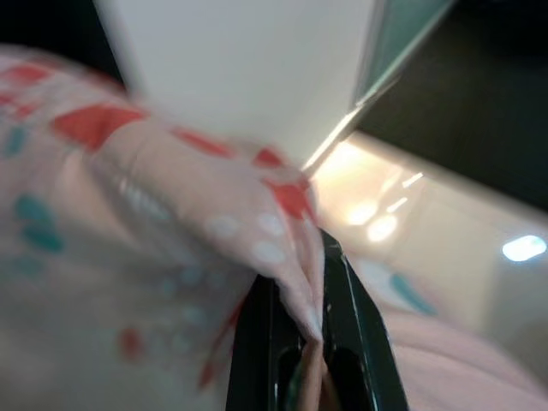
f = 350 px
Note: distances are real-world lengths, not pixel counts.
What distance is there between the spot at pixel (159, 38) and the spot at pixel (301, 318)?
I get 0.444 metres.

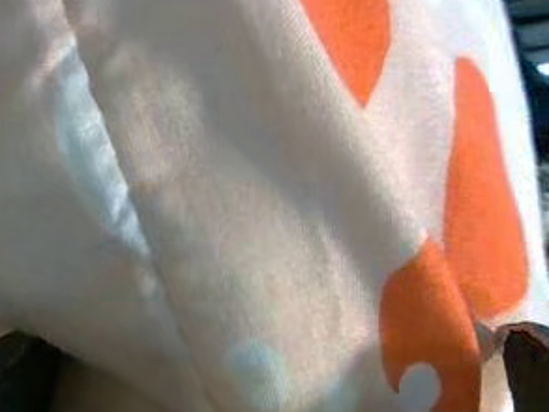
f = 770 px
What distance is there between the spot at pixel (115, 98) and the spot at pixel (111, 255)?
I get 0.016 metres.

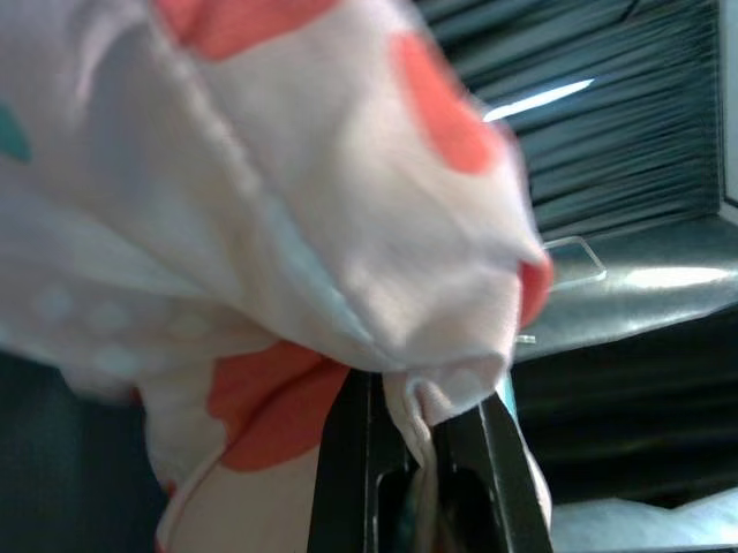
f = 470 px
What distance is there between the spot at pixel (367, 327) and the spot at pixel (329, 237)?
I get 0.014 metres.

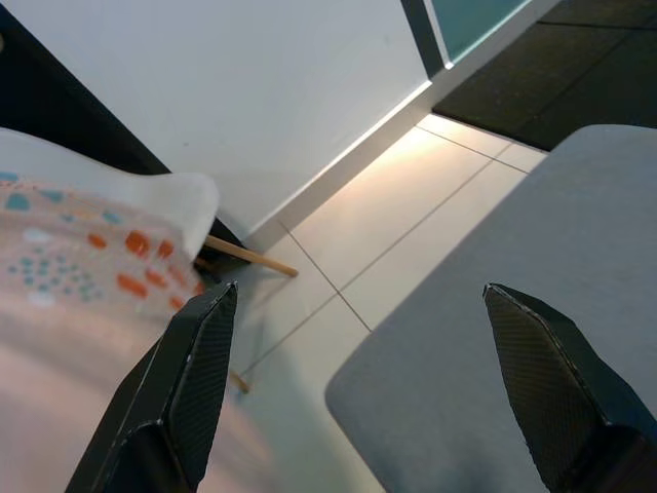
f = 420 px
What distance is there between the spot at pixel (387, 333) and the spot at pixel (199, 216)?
I get 0.545 metres.

